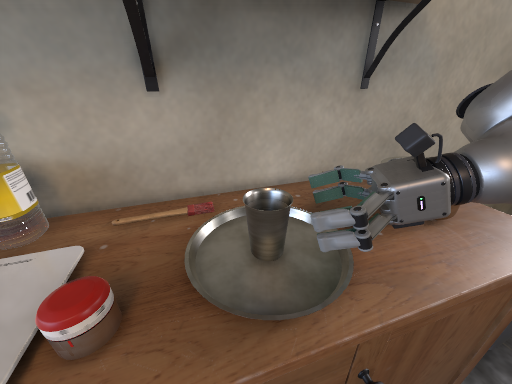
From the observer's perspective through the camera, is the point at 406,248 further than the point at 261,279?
Yes

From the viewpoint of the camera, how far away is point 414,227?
0.424m

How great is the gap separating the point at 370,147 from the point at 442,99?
28.4 cm

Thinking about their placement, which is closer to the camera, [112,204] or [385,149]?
[112,204]

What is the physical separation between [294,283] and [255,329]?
0.273ft

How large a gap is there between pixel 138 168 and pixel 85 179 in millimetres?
109

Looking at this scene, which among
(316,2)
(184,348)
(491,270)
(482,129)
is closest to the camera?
(184,348)

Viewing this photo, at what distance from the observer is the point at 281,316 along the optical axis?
23.9 centimetres

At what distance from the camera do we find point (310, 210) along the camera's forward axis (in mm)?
488

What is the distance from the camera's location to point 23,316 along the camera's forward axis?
0.806 ft

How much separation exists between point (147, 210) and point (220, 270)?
0.897 ft

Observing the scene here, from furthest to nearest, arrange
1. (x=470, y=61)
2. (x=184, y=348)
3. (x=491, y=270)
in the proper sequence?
(x=470, y=61) → (x=491, y=270) → (x=184, y=348)

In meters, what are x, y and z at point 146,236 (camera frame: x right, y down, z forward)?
(-0.210, 0.085, 0.408)

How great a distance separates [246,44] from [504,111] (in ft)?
1.421

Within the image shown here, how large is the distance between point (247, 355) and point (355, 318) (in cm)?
13.5

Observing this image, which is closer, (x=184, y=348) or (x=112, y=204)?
(x=184, y=348)

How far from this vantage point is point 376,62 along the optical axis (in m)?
0.531

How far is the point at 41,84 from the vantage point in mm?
383

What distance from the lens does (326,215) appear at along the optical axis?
23.7 centimetres

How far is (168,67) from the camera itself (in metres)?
0.431

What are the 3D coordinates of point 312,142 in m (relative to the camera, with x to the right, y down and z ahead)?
(0.160, -0.140, 0.603)

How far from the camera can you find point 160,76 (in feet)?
1.420

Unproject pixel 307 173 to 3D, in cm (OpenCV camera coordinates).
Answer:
(15.5, -5.6, 64.1)
